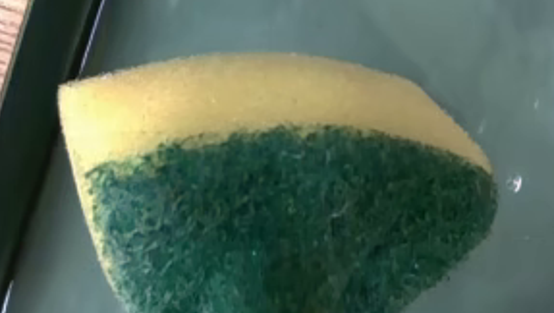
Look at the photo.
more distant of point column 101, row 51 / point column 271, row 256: point column 101, row 51
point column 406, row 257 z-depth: 85 mm
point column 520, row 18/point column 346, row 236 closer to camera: point column 346, row 236
